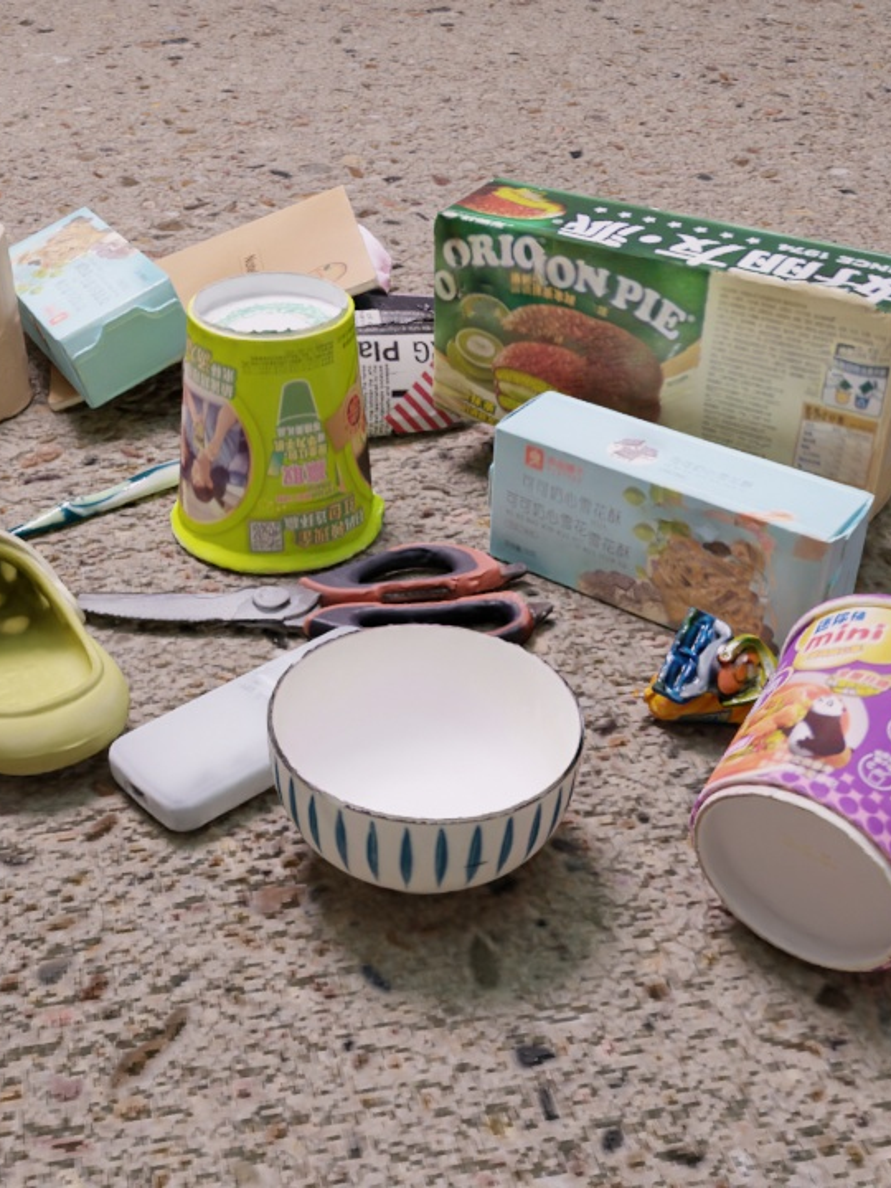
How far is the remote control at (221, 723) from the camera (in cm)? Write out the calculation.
Edge pixels: (108, 752), (354, 628)
Real size across the line of sight ~ 11.5 cm
Size in the image = sqrt((354 - 108)**2 + (752 - 628)**2) = 275 px
Focal length ~ 1510 px
Depth = focal length * real size / size in the image = 1510 * 11.5 / 275 = 63.1 cm
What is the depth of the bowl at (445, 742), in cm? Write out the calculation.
Edge pixels: (269, 742), (583, 742)
Real size across the line of sight ~ 11.9 cm
Size in the image = 583 - 269 = 314 px
Depth = focal length * real size / size in the image = 1510 * 11.9 / 314 = 57.2 cm
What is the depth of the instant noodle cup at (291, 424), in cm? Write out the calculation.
Edge pixels: (278, 272), (278, 574)
Real size across the line of sight ~ 15.1 cm
Size in the image = 574 - 272 = 302 px
Depth = focal length * real size / size in the image = 1510 * 15.1 / 302 = 75.5 cm
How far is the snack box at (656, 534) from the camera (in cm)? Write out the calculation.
Edge pixels: (488, 471), (855, 587)
Real size across the line of sight ~ 18.0 cm
Size in the image = sqrt((855 - 488)**2 + (587 - 471)**2) = 385 px
Depth = focal length * real size / size in the image = 1510 * 18.0 / 385 = 70.6 cm
